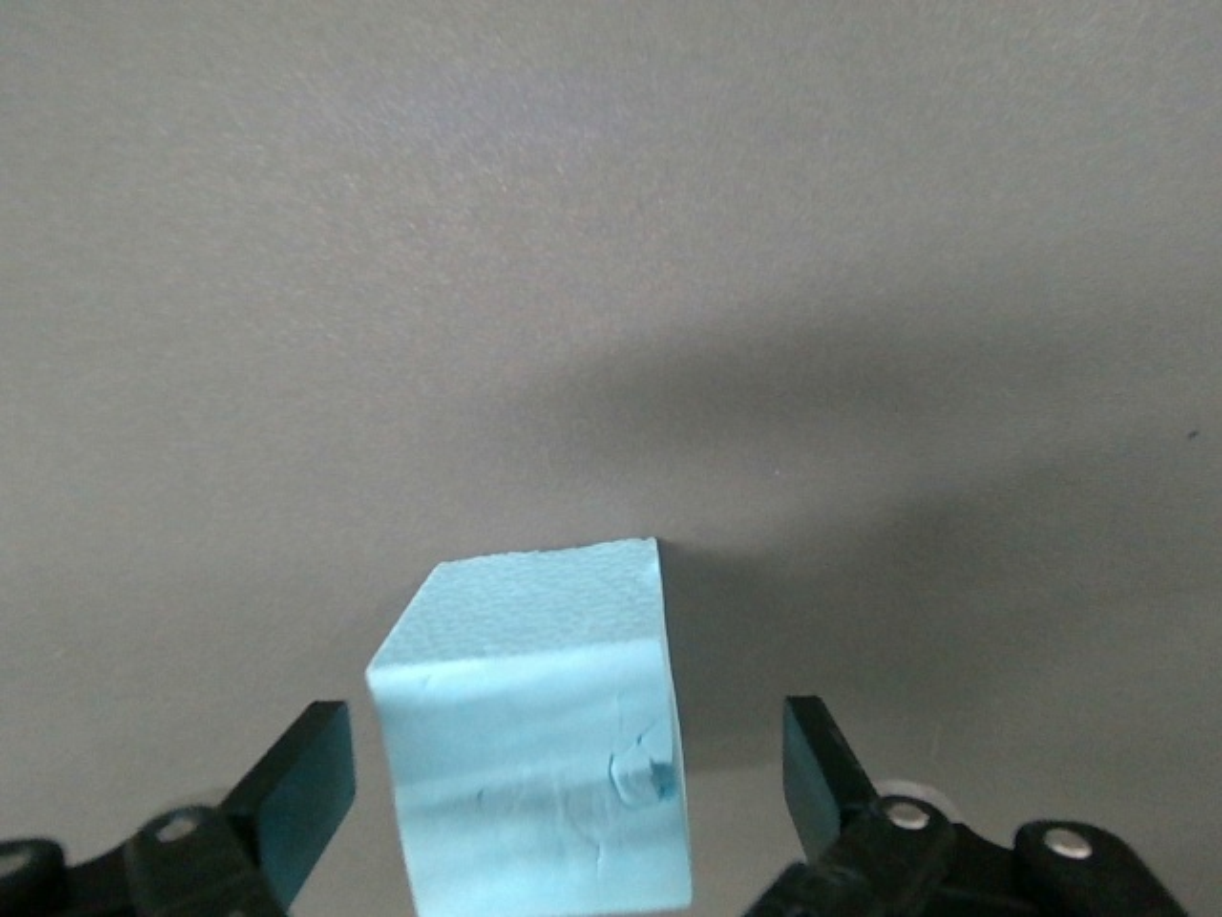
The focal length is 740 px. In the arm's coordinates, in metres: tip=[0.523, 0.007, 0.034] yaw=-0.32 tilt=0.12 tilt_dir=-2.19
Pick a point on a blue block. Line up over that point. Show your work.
Blue block: at (520, 679)
Going straight down, the gripper lands at: (570, 746)
Offset right in the picture ≈ -0.005 m
Offset up in the picture ≈ 0.029 m
Picture right, in the arm's axes = (cos(yaw), sin(yaw)) = (cos(-0.32), sin(-0.32)) = (0.949, -0.315)
Picture up, in the arm's axes = (-sin(yaw), cos(yaw)) = (0.315, 0.949)
Move = offset right · picture right + offset up · picture up = -0.005 · (0.949, -0.315) + 0.029 · (0.315, 0.949) = (0.004, 0.029) m
Goal = tip + move = (0.523, 0.007) + (0.004, 0.029) = (0.527, 0.036) m
Distance to move = √(0.004² + 0.029²) = 0.029 m
Lined up before moving (within 0.02 m)? 0.029 ≥ 0.02, so no
